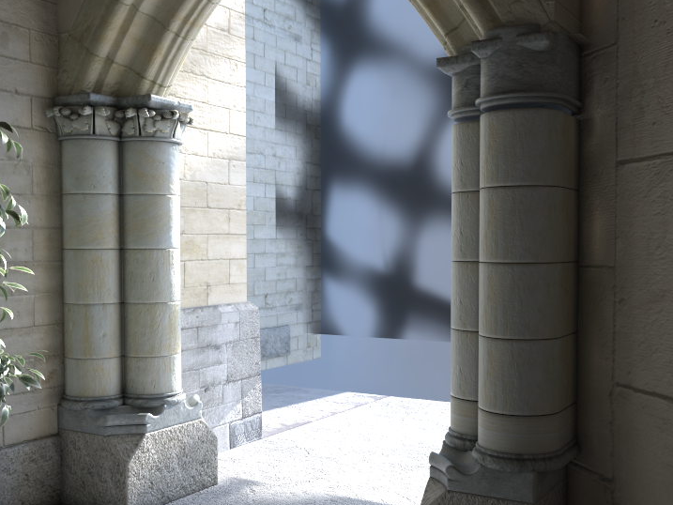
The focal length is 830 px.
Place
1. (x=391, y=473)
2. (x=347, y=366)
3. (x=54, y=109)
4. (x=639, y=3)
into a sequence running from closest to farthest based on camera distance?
(x=639, y=3) → (x=54, y=109) → (x=391, y=473) → (x=347, y=366)

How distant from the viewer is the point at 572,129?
2640 millimetres

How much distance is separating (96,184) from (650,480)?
2.40 m

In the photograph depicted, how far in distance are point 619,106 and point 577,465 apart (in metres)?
1.16

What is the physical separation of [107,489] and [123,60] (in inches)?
70.2

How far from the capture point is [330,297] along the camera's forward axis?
5.06 meters

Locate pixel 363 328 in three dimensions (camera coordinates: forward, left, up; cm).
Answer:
(495, -16, -45)

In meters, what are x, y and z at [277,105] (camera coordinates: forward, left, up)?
(5.26, 0.37, 0.92)

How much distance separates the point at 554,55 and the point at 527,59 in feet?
0.29

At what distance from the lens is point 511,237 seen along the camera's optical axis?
2.51 meters

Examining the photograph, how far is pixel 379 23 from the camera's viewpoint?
192 inches

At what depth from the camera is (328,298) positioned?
16.6ft

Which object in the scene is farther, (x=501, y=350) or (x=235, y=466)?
(x=235, y=466)

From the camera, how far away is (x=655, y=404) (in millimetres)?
2328

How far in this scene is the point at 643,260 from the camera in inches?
94.1

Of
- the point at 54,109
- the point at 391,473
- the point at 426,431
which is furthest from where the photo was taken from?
the point at 426,431

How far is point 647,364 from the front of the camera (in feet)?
7.77

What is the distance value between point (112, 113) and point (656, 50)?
7.18 feet

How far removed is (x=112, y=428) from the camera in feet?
11.2

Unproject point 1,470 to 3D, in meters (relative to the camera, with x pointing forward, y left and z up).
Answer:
(3.28, 1.33, -0.87)

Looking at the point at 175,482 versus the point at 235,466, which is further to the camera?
the point at 235,466

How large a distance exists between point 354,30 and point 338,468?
2543 mm

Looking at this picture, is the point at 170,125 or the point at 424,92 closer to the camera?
the point at 170,125
